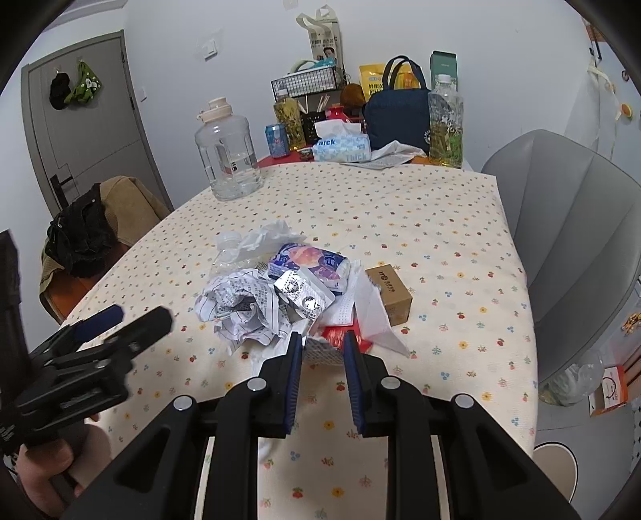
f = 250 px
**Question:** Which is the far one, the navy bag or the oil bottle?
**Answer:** The navy bag.

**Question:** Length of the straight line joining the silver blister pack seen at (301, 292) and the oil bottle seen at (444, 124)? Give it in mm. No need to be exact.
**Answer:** 512 millimeters.

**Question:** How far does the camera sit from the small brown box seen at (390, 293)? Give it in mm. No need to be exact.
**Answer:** 189 millimeters.

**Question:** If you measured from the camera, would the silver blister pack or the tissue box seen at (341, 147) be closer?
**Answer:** The silver blister pack.

